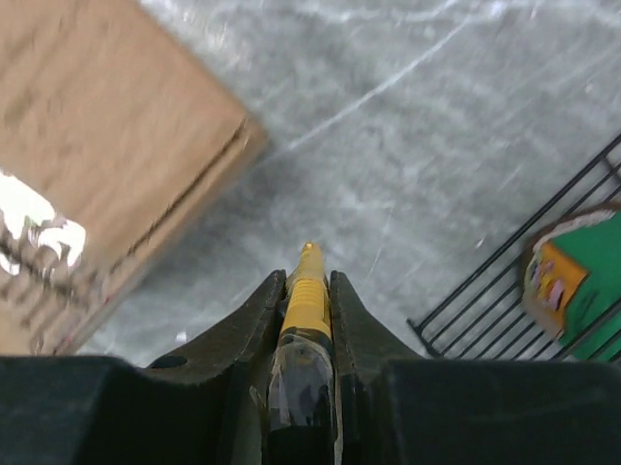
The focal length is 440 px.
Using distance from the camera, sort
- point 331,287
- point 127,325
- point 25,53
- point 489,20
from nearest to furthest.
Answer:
1. point 331,287
2. point 25,53
3. point 489,20
4. point 127,325

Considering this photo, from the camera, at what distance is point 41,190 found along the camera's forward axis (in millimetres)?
157

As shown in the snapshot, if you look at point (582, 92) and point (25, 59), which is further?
point (582, 92)

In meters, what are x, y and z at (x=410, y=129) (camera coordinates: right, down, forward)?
(0.079, -0.082, 0.344)

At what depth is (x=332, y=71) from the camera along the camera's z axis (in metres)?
0.331

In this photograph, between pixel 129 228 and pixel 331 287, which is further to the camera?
pixel 129 228

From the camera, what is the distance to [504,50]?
335 millimetres

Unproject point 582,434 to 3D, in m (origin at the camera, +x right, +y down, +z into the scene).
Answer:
(0.019, 0.014, 0.030)

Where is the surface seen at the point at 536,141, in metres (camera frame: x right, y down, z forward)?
(0.187, -0.075, 0.352)

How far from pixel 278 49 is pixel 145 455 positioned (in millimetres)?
325

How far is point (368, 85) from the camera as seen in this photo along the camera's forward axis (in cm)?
33.4

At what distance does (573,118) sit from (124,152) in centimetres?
34.9

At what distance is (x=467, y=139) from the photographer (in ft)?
1.142

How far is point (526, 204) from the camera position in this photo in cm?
36.3

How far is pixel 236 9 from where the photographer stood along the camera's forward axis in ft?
1.040

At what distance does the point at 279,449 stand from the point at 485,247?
0.329 meters

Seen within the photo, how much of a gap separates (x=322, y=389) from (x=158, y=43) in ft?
0.417

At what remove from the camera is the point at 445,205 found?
35.9 cm

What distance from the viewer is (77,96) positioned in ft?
0.500

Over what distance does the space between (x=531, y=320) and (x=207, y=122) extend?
1.129 feet

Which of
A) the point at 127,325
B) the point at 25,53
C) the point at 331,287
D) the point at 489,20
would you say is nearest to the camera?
the point at 331,287

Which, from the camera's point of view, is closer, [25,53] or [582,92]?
[25,53]
